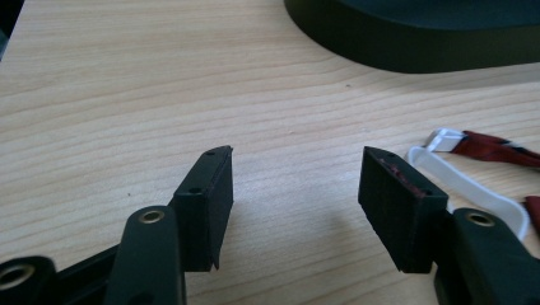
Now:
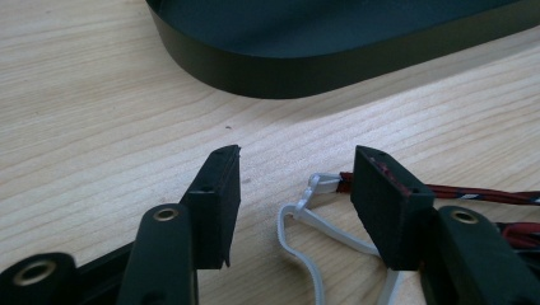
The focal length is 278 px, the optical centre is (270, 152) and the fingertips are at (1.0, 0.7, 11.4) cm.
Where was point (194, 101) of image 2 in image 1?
[317, 60]
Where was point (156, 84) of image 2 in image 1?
[282, 42]
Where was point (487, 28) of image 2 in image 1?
out of view
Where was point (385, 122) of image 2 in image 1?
[493, 106]
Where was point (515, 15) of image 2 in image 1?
out of view
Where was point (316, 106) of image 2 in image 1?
[427, 82]
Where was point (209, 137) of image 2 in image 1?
[332, 91]
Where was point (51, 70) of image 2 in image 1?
[192, 18]
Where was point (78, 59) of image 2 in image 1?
[214, 13]
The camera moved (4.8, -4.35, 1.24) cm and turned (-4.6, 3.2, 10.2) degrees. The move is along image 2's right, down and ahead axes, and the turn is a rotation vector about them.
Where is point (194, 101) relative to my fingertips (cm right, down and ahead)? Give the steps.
Same point in image 1: (317, 60)
Lens distortion: small
With the camera's turn undone = (317, 60) rotated by (4.6, -3.2, -10.2) degrees = (283, 30)
Disparity in x = 283 - 194 = 89 px
Pixels from centre = 283 - 270 = 13 px
Depth = (focal length × move right - pixels from centre × move ahead) / disparity = (278 × 4.8 - 13 × 1.24) / 89 = (1334.4 - 16.12) / 89 = 1318.28 / 89 = 14.8 cm
Right of the camera = (x - centre x) × depth / focal length = (194 - 270) × 14.8 / 278 = -4.0 cm
Down from the camera = (y - centre y) × depth / focal length = (101 - 152) × 14.8 / 278 = -2.7 cm
From the fingertips = (right, down, depth) - fingertips = (-4.0, -2.7, 14.8) - (1.0, 0.7, 11.4) = (-5.0, -3.4, 3.4) cm
If I closed now, would that point be between the fingertips? no
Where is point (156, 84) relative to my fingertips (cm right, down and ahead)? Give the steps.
Same point in image 1: (282, 42)
Lens distortion: small
With the camera's turn undone = (282, 42) rotated by (4.6, -3.2, -10.2) degrees = (244, 16)
Disparity in x = 244 - 156 = 88 px
Pixels from centre = 244 - 270 = -26 px
Depth = (focal length × move right - pixels from centre × move ahead) / disparity = (278 × 4.8 - (-26) × 1.24) / 88 = (1334.4 - (-32.24)) / 88 = 1366.64 / 88 = 15.5 cm
Right of the camera = (x - centre x) × depth / focal length = (156 - 270) × 15.5 / 278 = -6.4 cm
Down from the camera = (y - centre y) × depth / focal length = (84 - 152) × 15.5 / 278 = -3.8 cm
From the fingertips = (right, down, depth) - fingertips = (-6.4, -3.8, 15.5) - (1.0, 0.7, 11.4) = (-7.4, -4.5, 4.1) cm
If I closed now, would that point be between the fingertips? no
